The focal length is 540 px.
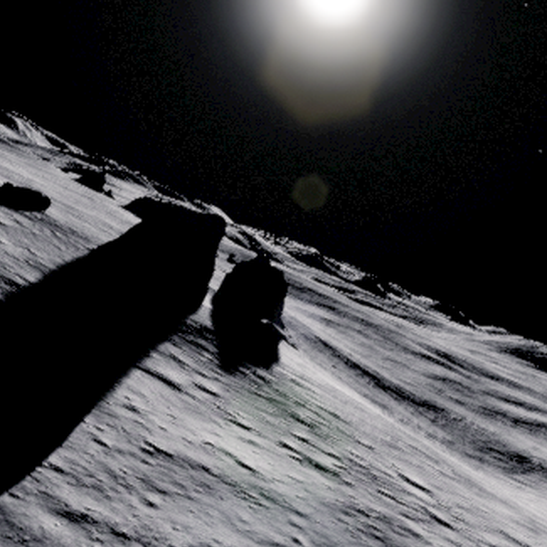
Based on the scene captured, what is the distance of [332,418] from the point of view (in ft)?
89.5

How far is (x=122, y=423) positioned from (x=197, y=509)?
385 cm

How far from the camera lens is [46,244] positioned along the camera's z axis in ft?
102

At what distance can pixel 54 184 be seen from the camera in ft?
234

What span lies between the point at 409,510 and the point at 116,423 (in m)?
11.0

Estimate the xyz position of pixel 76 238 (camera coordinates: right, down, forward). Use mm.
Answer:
(-13152, -2426, 37174)

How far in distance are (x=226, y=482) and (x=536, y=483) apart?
205 ft

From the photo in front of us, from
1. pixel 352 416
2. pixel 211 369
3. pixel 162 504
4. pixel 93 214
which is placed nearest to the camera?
pixel 162 504

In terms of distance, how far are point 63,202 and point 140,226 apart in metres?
15.7

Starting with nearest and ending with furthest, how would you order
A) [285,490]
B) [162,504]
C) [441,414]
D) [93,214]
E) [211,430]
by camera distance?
[162,504], [285,490], [211,430], [93,214], [441,414]

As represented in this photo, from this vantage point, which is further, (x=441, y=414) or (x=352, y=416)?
(x=441, y=414)

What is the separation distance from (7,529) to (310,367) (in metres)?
34.8

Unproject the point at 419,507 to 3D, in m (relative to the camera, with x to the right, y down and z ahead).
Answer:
(5.60, 8.82, 20.50)

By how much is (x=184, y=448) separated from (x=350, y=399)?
2352 cm

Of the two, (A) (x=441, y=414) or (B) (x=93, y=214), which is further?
(A) (x=441, y=414)

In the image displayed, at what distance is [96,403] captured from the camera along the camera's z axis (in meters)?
16.7

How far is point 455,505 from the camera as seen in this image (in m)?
23.1

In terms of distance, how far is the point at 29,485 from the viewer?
11662 mm

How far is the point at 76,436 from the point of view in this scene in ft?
47.2

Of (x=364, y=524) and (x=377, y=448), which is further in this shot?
(x=377, y=448)

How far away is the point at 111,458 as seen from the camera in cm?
1413

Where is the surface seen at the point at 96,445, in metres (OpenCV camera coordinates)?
(-4.49, 4.40, 14.42)

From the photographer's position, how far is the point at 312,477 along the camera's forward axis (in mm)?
18495
